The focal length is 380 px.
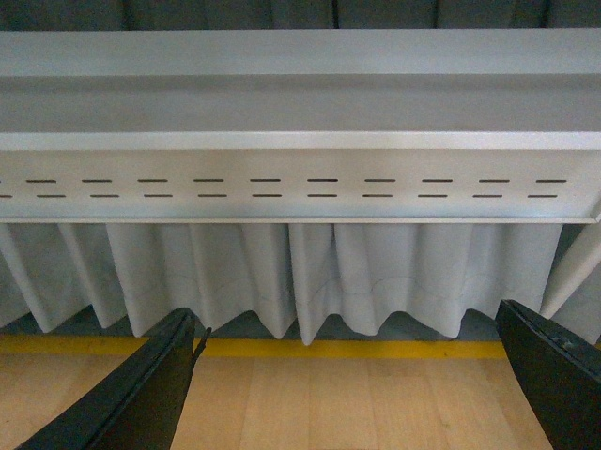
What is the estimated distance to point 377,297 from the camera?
0.714 m

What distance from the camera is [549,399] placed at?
8.1 centimetres

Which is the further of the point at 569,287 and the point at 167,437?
the point at 569,287

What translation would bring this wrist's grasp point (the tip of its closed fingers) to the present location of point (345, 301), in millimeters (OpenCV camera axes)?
(80, 122, 648)

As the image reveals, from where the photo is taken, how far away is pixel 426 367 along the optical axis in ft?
2.613

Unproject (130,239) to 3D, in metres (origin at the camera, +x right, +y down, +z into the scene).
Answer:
(-0.320, 0.019, 0.697)

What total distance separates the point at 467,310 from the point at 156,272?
26.05 inches

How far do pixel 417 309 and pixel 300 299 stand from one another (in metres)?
0.215

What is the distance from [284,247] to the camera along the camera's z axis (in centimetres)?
71.8

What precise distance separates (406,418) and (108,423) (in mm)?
747

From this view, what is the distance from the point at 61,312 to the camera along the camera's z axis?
0.786m

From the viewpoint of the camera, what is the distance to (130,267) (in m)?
0.703

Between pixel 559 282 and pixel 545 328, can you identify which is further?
pixel 559 282

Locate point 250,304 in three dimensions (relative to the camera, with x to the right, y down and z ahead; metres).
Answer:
(-0.112, 0.165, 0.822)

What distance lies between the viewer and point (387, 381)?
2.523ft

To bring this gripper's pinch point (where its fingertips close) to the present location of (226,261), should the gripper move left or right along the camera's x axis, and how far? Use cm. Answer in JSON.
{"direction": "left", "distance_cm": 15.7}

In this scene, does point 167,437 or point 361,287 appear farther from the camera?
point 361,287

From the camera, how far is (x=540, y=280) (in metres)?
0.691

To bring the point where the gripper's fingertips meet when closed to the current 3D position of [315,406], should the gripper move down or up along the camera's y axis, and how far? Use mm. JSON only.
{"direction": "down", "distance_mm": 320}

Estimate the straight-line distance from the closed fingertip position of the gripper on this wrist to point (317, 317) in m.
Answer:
0.675

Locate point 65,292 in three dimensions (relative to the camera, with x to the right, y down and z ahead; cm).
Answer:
(-50.4, 13.4, 79.2)

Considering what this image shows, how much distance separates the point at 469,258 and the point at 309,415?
438 millimetres

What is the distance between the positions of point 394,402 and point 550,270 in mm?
390

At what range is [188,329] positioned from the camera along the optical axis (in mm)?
95

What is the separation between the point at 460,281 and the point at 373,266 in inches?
6.55
